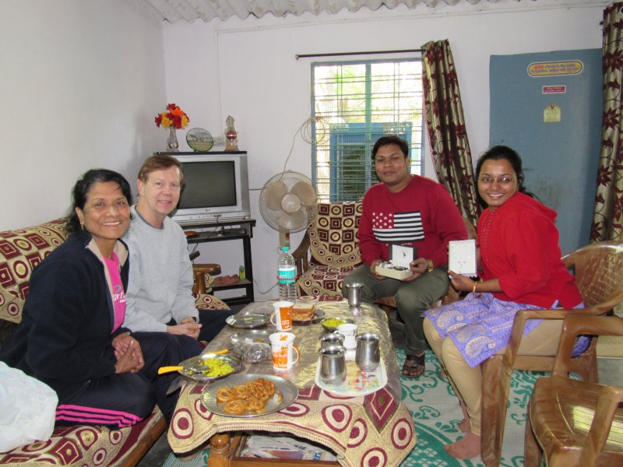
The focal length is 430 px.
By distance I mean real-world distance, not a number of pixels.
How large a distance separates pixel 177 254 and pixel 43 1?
76.5 inches

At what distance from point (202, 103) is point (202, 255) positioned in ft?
5.58

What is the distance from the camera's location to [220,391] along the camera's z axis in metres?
1.50

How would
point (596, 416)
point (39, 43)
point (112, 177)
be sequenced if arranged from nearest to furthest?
point (596, 416), point (112, 177), point (39, 43)

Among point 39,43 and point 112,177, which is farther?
point 39,43

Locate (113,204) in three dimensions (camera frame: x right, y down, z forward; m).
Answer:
(-0.87, -0.13, 1.89)

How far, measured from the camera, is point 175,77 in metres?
4.77

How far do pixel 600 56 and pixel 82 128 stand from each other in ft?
15.2

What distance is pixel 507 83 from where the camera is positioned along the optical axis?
4.23 m

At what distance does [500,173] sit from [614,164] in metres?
2.56

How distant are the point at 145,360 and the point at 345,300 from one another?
1207 millimetres

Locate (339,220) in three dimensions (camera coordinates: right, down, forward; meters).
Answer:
(0.27, -0.12, 4.06)

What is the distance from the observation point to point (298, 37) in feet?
14.9

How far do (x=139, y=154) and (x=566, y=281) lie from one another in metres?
3.76

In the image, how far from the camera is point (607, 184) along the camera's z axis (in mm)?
3949

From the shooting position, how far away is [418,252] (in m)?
3.25

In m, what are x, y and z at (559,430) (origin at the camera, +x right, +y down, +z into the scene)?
(0.85, 0.67, 1.47)

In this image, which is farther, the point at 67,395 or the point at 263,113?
the point at 263,113

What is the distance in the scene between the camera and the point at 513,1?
13.7ft

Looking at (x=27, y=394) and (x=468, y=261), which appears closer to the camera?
(x=27, y=394)

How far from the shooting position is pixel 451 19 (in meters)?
4.30

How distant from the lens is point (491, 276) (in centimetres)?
234

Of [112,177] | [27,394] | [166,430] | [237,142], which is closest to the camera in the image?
[27,394]
